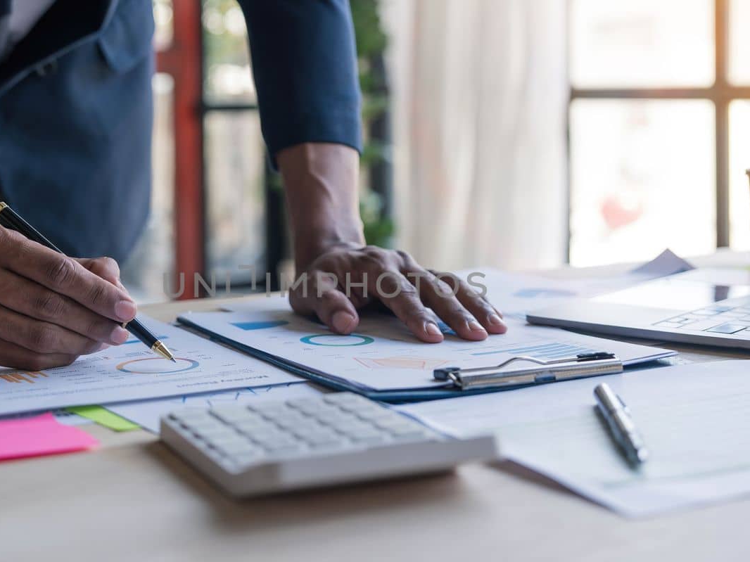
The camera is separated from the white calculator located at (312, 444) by 31 inches.
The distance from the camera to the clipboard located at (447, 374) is 37 inches.
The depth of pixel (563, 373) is 38 inches.
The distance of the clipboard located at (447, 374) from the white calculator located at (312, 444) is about 7 inches.
